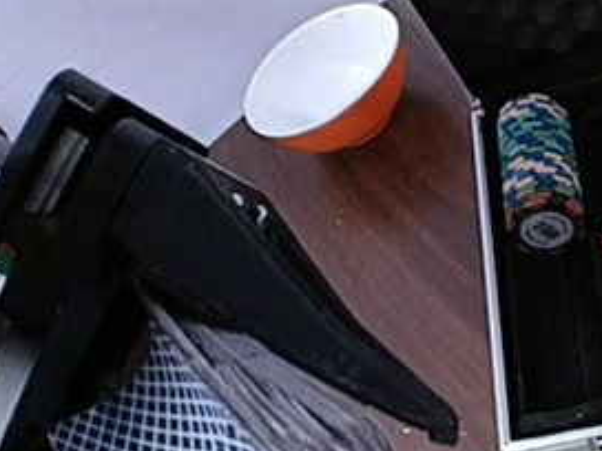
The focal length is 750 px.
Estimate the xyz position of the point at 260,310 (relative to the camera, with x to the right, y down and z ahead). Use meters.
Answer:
(-0.007, 0.015, 0.136)

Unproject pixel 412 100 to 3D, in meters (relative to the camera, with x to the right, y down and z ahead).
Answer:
(0.074, -0.085, 0.504)

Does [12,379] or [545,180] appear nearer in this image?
[12,379]

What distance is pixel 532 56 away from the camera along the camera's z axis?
0.393 meters

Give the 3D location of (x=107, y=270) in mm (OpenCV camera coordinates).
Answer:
(-37, 8, 140)

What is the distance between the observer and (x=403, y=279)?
42.2 centimetres

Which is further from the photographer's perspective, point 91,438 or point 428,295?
point 428,295

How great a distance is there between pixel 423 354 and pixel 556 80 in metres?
0.167

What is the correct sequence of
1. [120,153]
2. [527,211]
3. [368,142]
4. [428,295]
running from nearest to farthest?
1. [120,153]
2. [527,211]
3. [428,295]
4. [368,142]

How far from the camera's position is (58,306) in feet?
0.441

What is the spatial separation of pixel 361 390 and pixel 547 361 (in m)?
0.211

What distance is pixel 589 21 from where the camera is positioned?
1.208 ft

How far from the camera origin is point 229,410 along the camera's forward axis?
0.115 meters

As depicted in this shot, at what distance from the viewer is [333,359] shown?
0.457ft

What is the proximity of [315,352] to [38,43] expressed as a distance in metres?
0.538

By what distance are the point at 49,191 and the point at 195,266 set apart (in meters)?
0.034

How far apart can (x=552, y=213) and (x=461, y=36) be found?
10.8cm

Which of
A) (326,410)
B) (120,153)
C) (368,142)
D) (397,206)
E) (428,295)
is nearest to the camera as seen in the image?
(326,410)

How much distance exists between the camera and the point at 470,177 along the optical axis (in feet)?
1.430

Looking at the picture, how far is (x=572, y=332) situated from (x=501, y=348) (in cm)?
3.9

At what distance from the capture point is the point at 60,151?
0.466 ft

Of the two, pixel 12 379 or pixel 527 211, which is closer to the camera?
pixel 12 379

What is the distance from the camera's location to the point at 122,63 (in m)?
0.628
